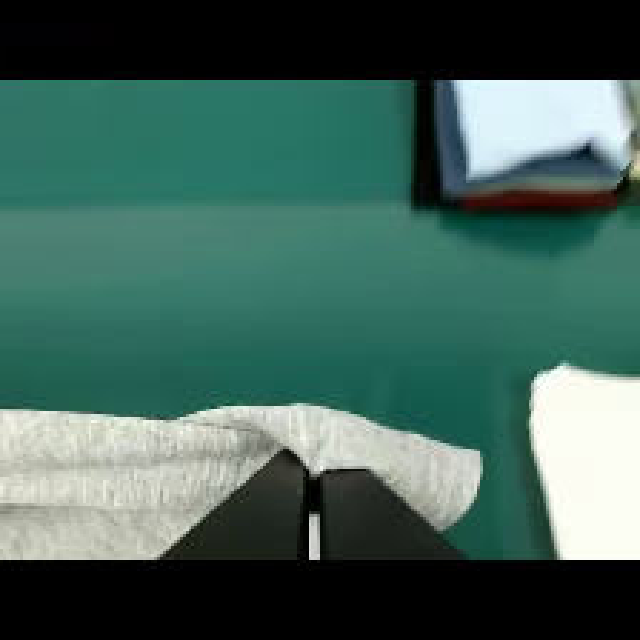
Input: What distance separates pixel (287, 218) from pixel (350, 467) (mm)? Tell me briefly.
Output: About 613 millimeters apart.
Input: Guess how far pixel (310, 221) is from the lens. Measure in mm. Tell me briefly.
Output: Roughly 725 millimeters.
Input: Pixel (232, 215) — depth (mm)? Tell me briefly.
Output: It's about 736 millimeters away.
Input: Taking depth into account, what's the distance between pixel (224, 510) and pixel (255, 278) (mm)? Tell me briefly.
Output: Just about 587 millimeters.
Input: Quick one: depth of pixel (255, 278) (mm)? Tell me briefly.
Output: It's about 698 millimeters away.
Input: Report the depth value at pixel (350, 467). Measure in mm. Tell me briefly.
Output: Roughly 142 millimeters from the viewpoint.
